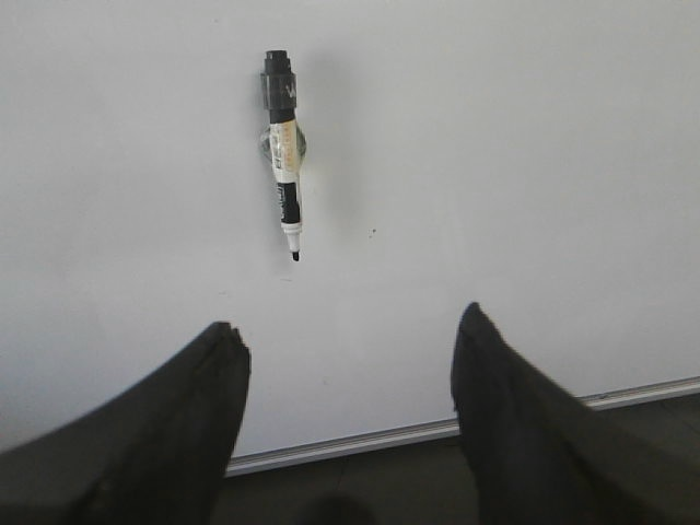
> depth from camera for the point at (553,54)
I'd say 36 centimetres.
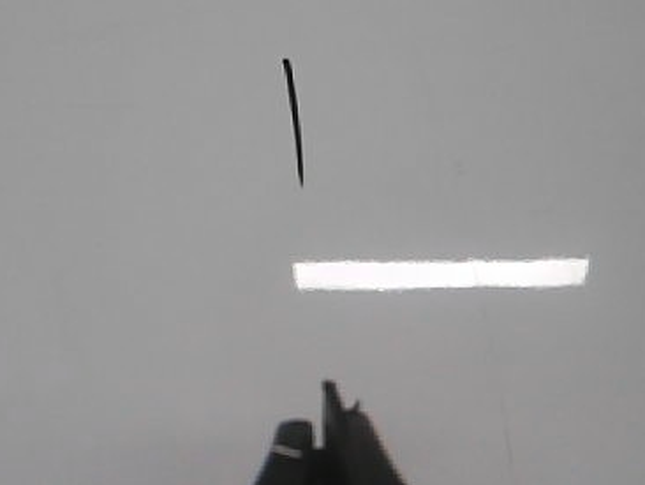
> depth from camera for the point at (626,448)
I'd say 35 centimetres.
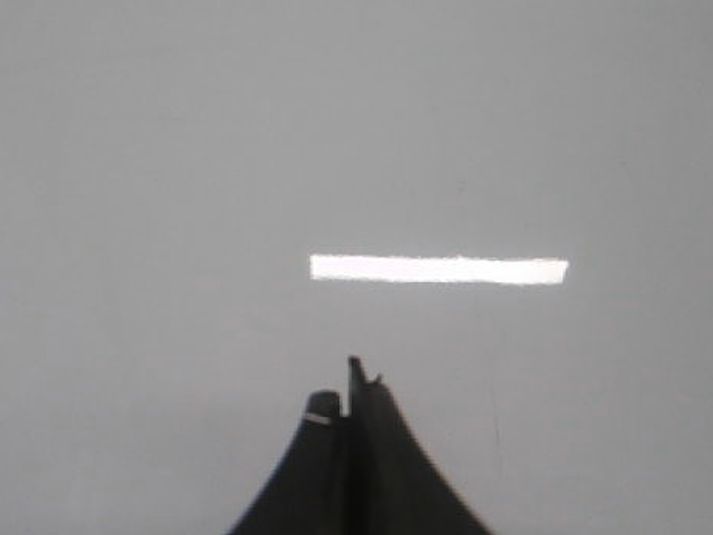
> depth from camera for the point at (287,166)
I'd say 37 centimetres.
